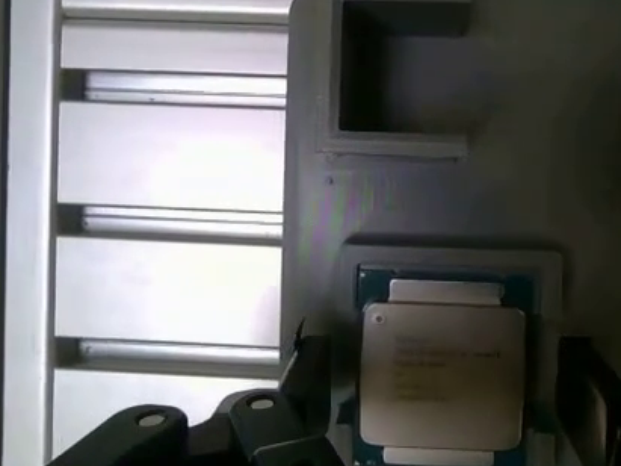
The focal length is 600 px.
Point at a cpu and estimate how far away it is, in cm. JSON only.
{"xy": [444, 386], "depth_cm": 15.2}
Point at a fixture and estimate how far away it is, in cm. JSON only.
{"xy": [593, 182], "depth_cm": 16.4}
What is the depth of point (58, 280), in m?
0.175
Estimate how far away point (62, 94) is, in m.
0.175
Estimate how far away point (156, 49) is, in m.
0.172
